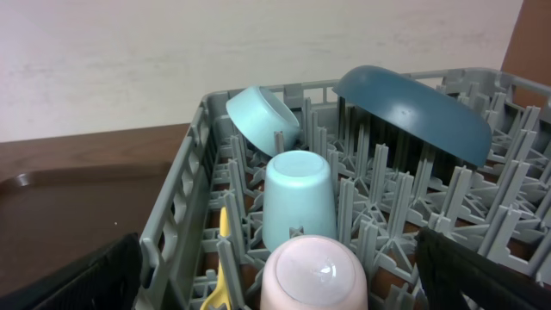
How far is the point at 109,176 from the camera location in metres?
0.451

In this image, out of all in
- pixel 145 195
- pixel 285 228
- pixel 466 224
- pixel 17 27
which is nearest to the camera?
pixel 285 228

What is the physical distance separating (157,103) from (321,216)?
0.484 m

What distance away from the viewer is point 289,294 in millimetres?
143

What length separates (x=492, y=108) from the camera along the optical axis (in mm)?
444

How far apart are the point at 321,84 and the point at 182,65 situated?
287mm

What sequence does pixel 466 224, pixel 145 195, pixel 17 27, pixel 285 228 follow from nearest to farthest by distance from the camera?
pixel 285 228 → pixel 466 224 → pixel 145 195 → pixel 17 27

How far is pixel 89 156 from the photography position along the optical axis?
0.520m

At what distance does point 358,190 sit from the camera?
36.0cm

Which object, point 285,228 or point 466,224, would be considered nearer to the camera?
point 285,228

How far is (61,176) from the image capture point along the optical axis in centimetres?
46.0

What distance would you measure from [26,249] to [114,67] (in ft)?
1.191

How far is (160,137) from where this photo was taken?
1.853ft

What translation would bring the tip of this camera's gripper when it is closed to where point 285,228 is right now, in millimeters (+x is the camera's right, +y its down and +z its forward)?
(11, 30, 146)

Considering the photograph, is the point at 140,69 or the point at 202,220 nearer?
the point at 202,220

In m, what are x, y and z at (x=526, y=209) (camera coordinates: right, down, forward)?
(0.278, 0.062, 0.304)

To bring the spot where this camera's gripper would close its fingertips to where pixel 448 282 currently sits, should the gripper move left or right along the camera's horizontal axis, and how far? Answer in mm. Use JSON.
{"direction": "right", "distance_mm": 51}

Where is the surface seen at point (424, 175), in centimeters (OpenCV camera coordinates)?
(17.4, 2.5, 31.9)

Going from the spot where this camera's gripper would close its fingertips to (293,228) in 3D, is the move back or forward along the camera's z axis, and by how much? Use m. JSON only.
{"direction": "forward", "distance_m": 0.143}

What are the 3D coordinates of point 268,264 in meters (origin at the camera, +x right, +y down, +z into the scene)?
(-0.003, 0.066, 0.166)

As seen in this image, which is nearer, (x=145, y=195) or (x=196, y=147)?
(x=196, y=147)

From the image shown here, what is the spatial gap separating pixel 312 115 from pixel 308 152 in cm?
21.7

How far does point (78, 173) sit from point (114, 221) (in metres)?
0.169

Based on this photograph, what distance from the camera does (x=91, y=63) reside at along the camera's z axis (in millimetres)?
543

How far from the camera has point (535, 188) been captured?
33.1 centimetres

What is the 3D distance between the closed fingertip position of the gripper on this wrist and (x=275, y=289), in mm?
65

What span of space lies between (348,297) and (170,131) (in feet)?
1.727
